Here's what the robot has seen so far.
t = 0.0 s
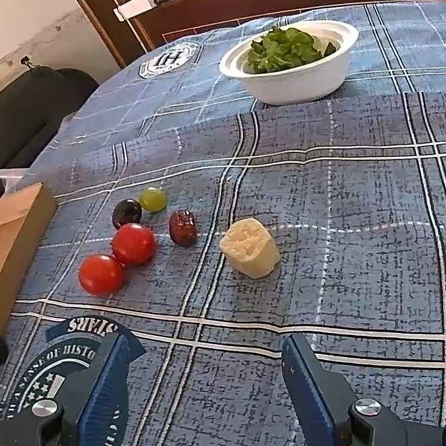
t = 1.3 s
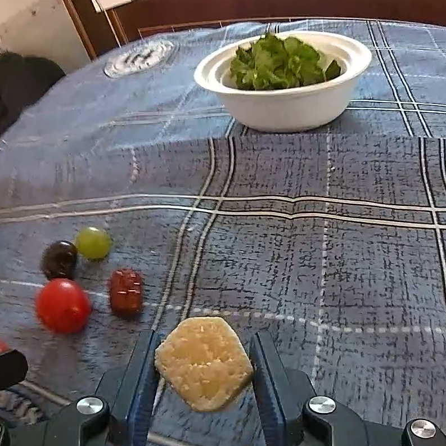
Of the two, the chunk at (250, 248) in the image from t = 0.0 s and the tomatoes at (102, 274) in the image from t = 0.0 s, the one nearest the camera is the chunk.
